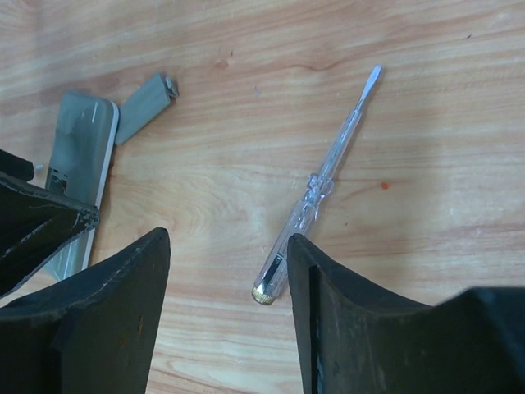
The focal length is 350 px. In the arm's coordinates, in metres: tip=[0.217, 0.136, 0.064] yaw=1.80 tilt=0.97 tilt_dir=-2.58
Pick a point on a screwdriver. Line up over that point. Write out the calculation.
Screwdriver: pixel (271, 278)
Going straight down, the gripper lands at: (271, 228)
Error right in the picture ≈ 0.001 m
Error up in the picture ≈ -0.028 m
Picture right, in the arm's axes = (cos(yaw), sin(yaw)) = (cos(1.80), sin(1.80)) = (-0.227, 0.974)
Picture up, in the arm's axes = (-sin(yaw), cos(yaw)) = (-0.974, -0.227)
Move = error right · picture right + error up · picture up = 0.001 · (-0.227, 0.974) + (-0.028) · (-0.974, -0.227) = (0.027, 0.007) m
New position = tip + move = (0.217, 0.136) + (0.027, 0.007) = (0.244, 0.143) m
Length of the move = √(0.027² + 0.007²) = 0.028 m
Lined up before the move (within 0.02 m)? 0.028 ≥ 0.02, so no
